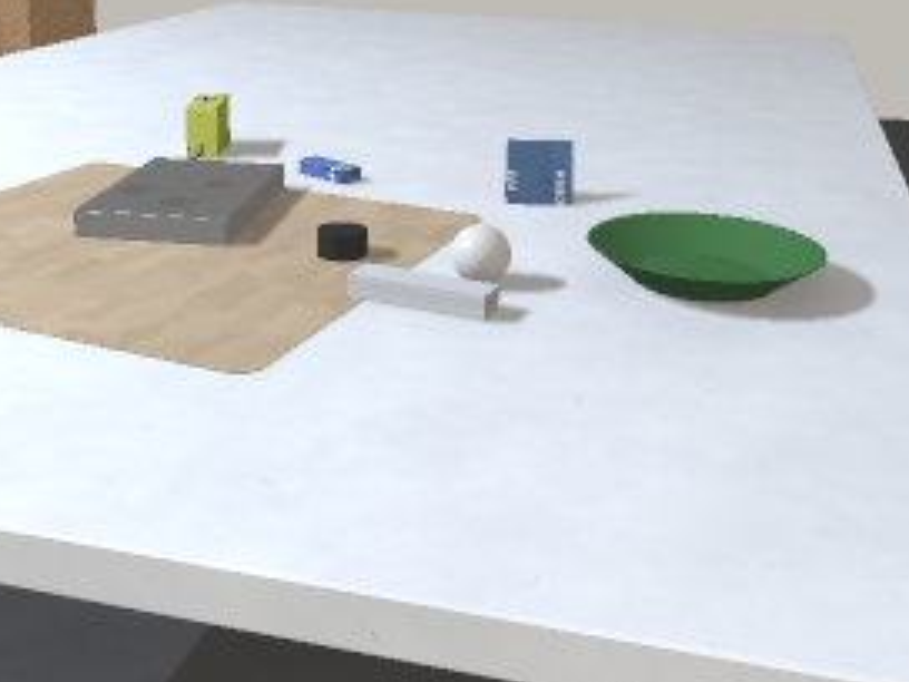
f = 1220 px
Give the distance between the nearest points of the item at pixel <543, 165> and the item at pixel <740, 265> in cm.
12
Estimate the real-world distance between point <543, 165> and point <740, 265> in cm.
22
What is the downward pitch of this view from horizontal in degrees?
22
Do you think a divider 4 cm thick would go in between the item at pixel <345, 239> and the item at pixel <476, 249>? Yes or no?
Yes
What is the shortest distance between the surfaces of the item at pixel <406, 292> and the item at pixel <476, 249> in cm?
2
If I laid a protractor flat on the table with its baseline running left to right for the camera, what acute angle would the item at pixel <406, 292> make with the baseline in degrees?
23
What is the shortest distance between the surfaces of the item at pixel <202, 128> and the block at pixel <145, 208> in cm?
9
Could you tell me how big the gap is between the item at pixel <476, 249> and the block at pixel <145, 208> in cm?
17
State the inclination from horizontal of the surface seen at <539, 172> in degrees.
57
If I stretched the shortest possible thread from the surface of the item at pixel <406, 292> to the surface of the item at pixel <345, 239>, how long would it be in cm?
5
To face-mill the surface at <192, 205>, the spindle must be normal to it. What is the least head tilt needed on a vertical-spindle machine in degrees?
4
